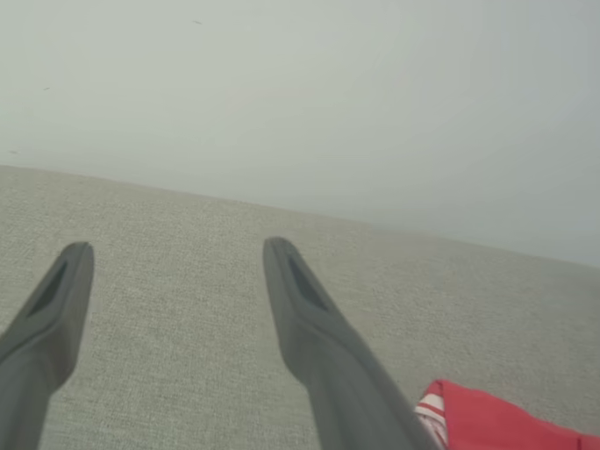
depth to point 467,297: 0.40 metres
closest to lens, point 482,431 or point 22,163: point 482,431
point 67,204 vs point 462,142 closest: point 67,204
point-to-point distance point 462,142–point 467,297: 0.32 metres
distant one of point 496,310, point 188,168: point 188,168
